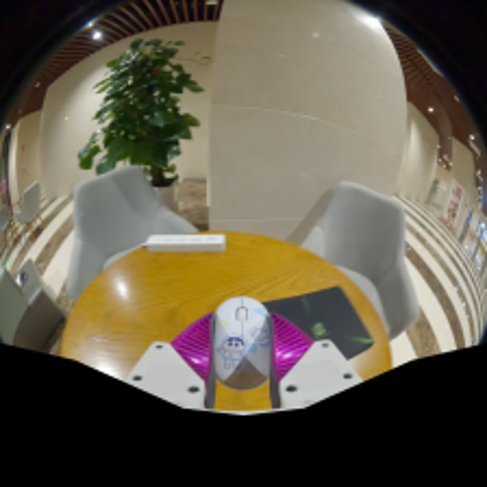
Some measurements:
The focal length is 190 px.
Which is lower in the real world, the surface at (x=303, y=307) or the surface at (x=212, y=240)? The surface at (x=303, y=307)
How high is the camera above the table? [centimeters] 35.8 cm
